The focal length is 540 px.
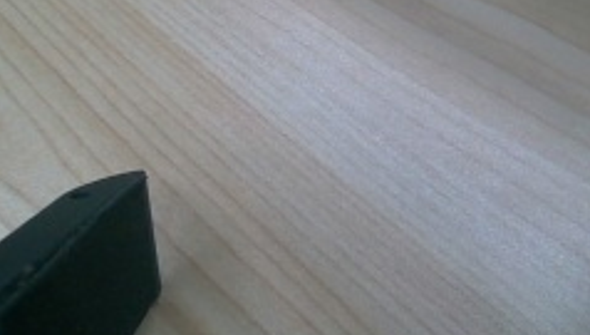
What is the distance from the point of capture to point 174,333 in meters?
0.098

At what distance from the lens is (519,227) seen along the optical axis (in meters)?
0.098

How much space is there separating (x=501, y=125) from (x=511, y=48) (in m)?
0.020

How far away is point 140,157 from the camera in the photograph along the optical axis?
0.114 meters

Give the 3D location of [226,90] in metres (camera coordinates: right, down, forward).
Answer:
(-0.014, -0.017, 0.119)

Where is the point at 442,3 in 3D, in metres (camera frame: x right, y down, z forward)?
(0.035, -0.039, 0.122)

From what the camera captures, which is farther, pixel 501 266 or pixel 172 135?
pixel 172 135

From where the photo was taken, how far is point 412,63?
11.6cm

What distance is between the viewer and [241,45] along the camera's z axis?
0.406 feet

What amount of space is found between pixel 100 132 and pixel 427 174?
0.068 metres

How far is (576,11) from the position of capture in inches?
4.62

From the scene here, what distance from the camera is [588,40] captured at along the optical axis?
0.113 meters

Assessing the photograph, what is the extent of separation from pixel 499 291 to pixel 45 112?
0.099 m

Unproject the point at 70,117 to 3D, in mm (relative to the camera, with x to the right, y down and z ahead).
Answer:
(-47, -11, 120)

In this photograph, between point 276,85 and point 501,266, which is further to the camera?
point 276,85

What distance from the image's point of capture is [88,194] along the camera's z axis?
7.9 centimetres

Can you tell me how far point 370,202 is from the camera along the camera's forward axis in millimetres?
104

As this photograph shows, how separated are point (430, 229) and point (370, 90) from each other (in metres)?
0.033

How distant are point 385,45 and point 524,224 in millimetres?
49

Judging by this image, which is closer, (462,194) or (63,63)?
(462,194)

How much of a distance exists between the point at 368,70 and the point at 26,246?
0.246 feet
